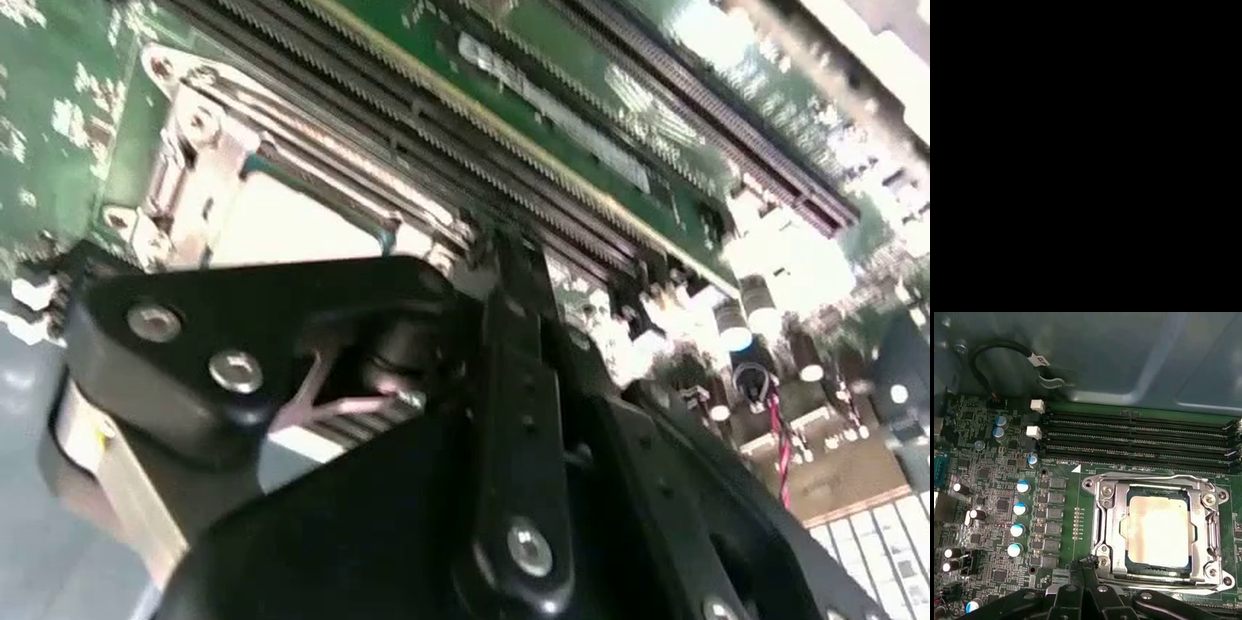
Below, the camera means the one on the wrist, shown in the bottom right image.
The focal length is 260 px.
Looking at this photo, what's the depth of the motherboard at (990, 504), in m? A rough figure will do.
0.17
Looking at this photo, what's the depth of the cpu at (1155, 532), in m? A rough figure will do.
0.17
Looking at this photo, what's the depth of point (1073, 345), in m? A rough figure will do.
0.15
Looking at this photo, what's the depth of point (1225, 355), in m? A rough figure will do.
0.15
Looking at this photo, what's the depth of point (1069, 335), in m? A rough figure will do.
0.14
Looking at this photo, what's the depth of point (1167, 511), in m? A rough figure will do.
0.17
